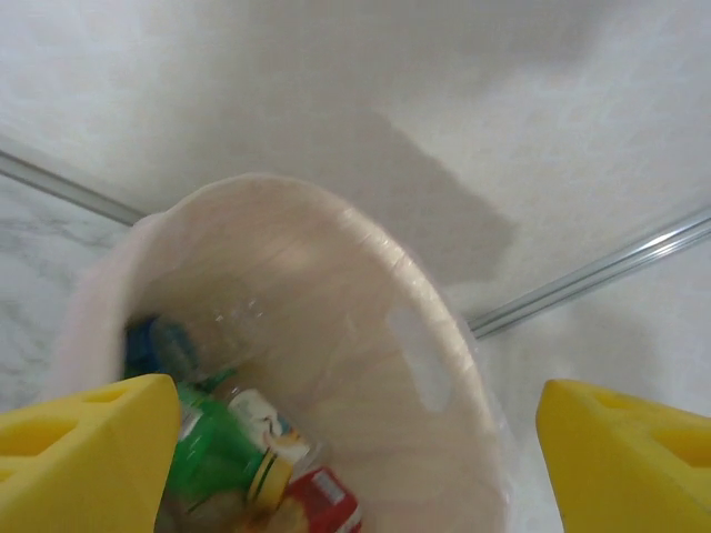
**If the green bottle at pixel x=211, y=455 were pushed to the left in the image, would it end up nearer the photo's centre?**
No.

**Would taping a card over the left half of the image leave the green bottle at pixel x=211, y=455 mostly uncovered?**
No.

